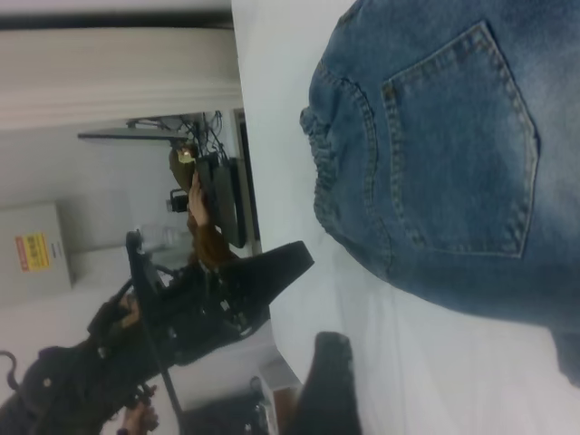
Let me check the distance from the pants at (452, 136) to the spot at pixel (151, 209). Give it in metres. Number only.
1.86
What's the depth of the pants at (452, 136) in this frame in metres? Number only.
0.32
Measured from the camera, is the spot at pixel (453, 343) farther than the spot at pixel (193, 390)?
No.
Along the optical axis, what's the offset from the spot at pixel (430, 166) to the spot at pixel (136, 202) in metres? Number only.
1.70
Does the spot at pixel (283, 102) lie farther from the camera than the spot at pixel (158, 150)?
No.
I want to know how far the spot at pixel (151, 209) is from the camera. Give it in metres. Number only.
2.08
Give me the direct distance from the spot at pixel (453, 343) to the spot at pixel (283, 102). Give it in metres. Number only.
0.42
